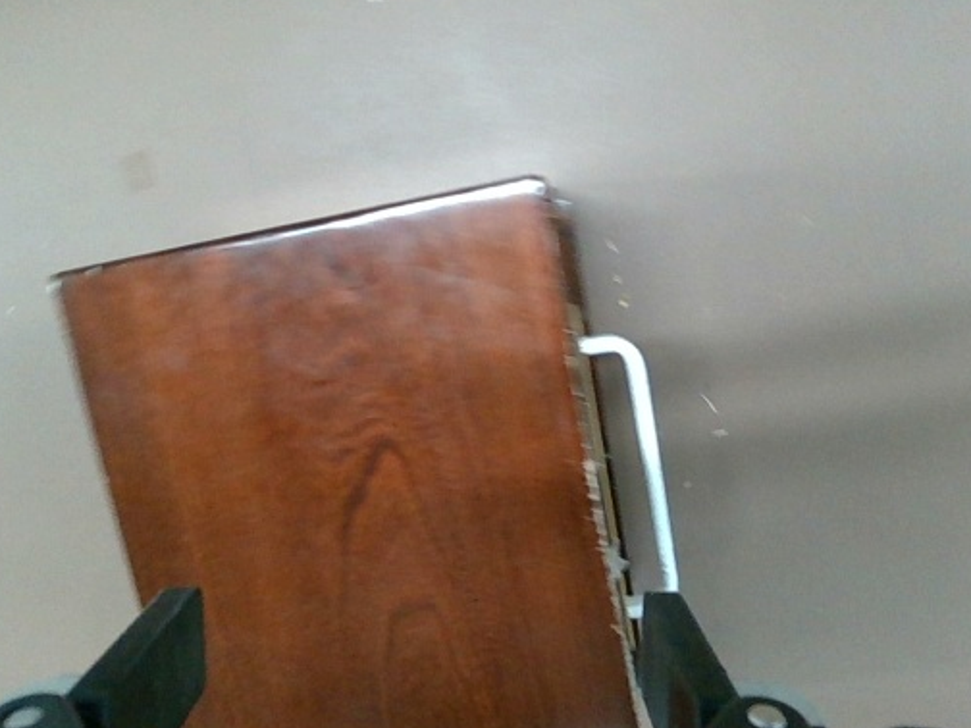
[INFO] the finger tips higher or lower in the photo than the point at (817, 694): higher
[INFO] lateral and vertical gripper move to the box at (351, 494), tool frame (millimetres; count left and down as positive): (52, 43)
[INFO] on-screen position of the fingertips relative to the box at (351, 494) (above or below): below
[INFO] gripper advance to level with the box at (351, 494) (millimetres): 214
